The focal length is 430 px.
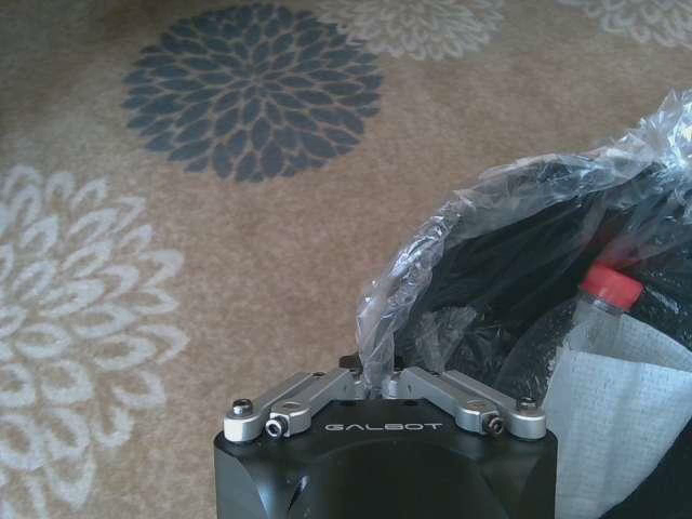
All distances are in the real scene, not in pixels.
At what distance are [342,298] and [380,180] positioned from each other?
176 mm

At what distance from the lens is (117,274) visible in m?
0.474

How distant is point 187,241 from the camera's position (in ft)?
1.636

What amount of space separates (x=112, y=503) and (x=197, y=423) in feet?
0.305

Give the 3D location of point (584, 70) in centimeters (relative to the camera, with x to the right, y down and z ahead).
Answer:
(38.4, -31.6, 68.3)

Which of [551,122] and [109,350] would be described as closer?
[109,350]

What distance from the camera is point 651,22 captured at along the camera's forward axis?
75.5 cm

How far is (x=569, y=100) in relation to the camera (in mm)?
650

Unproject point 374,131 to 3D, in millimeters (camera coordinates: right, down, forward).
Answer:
(38, -188, 595)

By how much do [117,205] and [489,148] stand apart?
493 millimetres

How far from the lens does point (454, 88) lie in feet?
2.116

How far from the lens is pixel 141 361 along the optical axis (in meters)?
0.432

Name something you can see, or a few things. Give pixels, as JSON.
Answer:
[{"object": "bottle", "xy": [608, 297]}, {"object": "plastic bag", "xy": [476, 216]}, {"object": "white napkin", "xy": [627, 423]}]

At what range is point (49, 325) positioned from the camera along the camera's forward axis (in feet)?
1.453

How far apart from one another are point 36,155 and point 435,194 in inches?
20.31

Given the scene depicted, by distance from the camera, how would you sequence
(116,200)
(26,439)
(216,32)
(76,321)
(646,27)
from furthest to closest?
1. (646,27)
2. (216,32)
3. (116,200)
4. (76,321)
5. (26,439)

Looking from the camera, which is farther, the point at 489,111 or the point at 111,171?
the point at 489,111

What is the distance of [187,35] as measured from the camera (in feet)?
2.176
